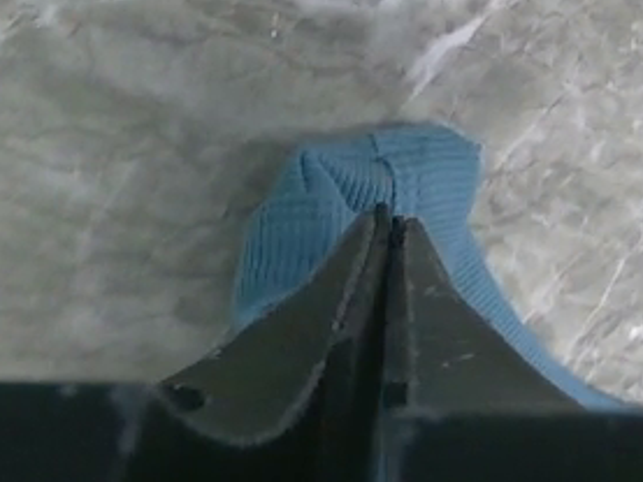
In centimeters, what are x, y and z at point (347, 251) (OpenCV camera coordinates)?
(0.4, 0.1, 12.4)

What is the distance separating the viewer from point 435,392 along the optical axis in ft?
0.261

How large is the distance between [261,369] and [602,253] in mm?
160

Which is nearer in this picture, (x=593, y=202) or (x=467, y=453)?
(x=467, y=453)

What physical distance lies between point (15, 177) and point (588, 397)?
150 mm

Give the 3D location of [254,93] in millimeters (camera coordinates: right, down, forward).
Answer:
(-13, -30, 185)

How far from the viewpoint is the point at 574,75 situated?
208mm

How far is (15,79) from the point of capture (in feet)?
0.558

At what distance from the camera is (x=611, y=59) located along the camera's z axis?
210 millimetres

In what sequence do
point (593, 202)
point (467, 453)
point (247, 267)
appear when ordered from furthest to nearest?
point (593, 202) → point (247, 267) → point (467, 453)

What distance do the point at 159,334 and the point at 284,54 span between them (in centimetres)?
6.3

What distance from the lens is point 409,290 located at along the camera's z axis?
0.353 feet

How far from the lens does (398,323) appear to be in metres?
0.099

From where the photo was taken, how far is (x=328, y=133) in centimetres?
19.3

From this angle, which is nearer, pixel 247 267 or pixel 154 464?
pixel 154 464

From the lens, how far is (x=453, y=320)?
98 millimetres

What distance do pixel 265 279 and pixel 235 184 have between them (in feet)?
0.068

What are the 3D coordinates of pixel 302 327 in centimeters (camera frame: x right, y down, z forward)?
(-0.2, 0.9, 9.8)

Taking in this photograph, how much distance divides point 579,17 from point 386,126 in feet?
0.177

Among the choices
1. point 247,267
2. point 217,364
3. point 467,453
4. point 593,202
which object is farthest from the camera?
point 593,202

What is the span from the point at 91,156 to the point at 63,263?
0.071 ft

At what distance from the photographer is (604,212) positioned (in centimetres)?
22.3

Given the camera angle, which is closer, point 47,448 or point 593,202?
point 47,448
